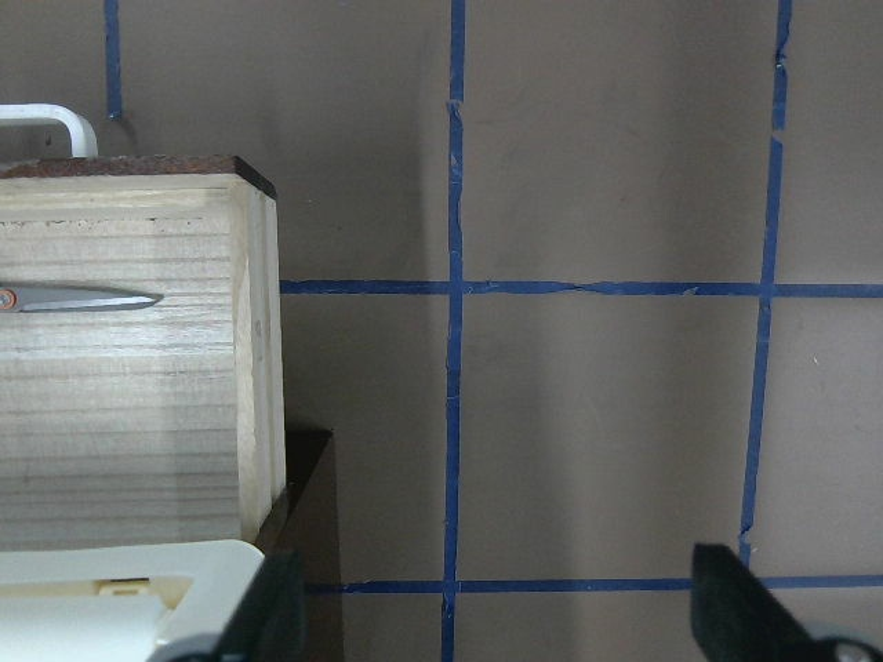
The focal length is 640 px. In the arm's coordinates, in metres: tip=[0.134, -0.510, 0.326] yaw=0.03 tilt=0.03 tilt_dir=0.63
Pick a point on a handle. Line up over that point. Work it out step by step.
Handle: at (25, 113)
Spot straight below the gripper: (450, 375)
Offset right in the image ≈ -0.219 m
Offset up in the image ≈ 0.161 m
Image right, in the arm's axes = (cos(yaw), sin(yaw)) = (cos(0.03), sin(0.03)) = (1.000, 0.030)
Image up, in the arm's axes = (-sin(yaw), cos(yaw)) = (-0.030, 1.000)
Move = offset right · image right + offset up · image up = -0.219 · (1.000, 0.030) + 0.161 · (-0.030, 1.000) = (-0.224, 0.154) m
New position = tip + move = (0.134, -0.510) + (-0.224, 0.154) = (-0.090, -0.356) m
Length of the move = √((-0.224)² + 0.154²) = 0.272 m
Lined up before moving (within 0.02 m)? 0.272 ≥ 0.02, so no
